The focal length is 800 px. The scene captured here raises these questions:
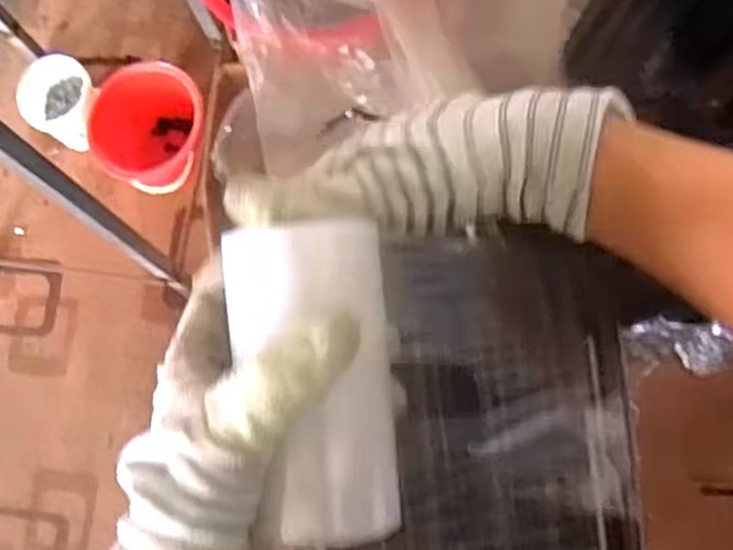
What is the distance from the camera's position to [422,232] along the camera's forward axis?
29.0cm

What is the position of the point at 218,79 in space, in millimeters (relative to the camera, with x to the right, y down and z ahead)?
(-212, -271, 1140)

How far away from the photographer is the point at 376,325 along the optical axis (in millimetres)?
269

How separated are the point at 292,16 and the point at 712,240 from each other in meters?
0.78

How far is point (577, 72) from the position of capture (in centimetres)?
99.6

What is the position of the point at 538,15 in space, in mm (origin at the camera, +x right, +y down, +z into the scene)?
(193, -294, 986)

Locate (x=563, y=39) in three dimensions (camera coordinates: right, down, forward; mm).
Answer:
(223, -268, 992)

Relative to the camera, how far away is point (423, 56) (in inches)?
36.31

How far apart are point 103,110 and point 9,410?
505 mm

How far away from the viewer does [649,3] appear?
0.94 meters

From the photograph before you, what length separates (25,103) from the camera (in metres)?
1.28

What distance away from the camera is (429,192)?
11.10 inches

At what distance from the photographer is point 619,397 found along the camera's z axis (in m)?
0.30

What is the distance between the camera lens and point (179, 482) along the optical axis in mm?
231

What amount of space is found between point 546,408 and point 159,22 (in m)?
1.26

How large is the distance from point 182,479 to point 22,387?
45.05 inches

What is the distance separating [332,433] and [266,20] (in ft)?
2.56

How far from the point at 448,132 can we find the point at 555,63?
2.490ft
